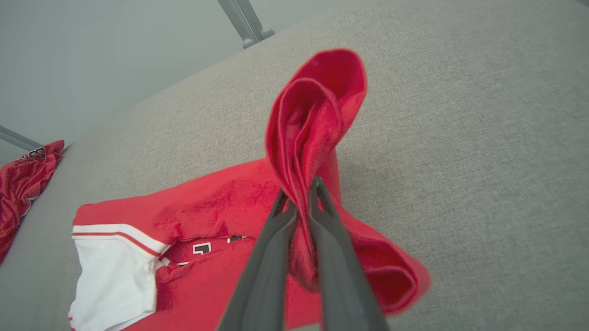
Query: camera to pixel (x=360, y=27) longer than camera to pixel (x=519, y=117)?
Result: yes
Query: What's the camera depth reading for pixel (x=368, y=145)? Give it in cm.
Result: 19.9 cm from the camera.
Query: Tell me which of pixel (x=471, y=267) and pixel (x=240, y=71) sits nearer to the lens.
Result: Going with pixel (x=471, y=267).
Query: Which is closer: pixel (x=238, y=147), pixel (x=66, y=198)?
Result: Going with pixel (x=238, y=147).
